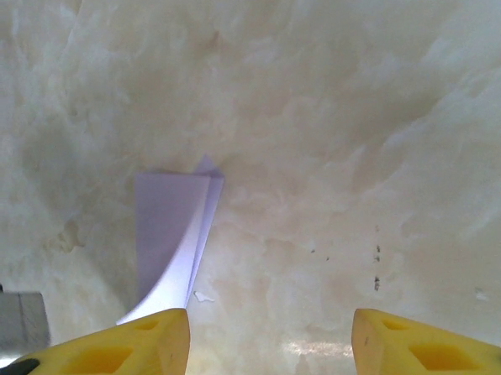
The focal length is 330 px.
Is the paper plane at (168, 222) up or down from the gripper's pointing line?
down

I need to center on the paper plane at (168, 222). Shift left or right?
left

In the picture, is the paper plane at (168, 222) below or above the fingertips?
above

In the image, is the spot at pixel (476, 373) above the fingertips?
no

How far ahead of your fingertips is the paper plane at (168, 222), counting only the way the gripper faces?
12.4 centimeters

